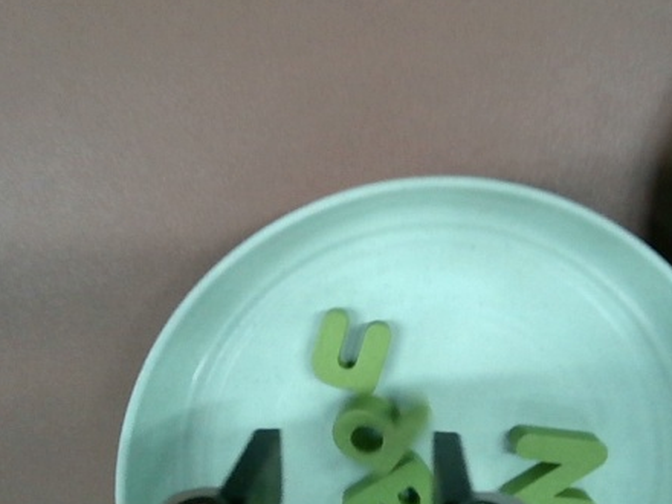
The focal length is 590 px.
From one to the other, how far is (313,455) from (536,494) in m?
0.074

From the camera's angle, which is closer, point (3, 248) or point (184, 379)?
point (184, 379)

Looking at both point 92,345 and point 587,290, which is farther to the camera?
point 92,345

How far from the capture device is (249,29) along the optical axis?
0.633 ft

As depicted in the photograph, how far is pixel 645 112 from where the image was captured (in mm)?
184

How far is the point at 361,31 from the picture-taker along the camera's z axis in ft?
0.624

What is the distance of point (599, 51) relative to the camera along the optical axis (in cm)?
18.4

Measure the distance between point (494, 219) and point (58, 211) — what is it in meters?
0.141

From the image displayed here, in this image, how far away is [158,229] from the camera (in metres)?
0.201

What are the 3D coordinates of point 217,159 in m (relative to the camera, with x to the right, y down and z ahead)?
(-0.038, -0.030, 0.197)

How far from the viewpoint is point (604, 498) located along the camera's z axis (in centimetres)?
18.6

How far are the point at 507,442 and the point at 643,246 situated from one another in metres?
0.078

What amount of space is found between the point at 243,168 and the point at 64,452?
0.378 feet

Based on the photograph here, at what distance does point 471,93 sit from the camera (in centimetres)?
18.9

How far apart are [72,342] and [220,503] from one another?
0.358 ft

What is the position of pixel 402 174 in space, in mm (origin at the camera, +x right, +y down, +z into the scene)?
(22, -25, 193)

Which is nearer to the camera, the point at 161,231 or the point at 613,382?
the point at 613,382

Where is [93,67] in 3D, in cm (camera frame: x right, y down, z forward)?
(-7.7, -5.9, 19.8)

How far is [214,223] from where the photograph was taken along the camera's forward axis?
0.199 meters

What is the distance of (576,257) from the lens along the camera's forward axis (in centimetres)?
17.0

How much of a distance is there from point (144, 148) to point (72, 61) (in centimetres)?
3.6
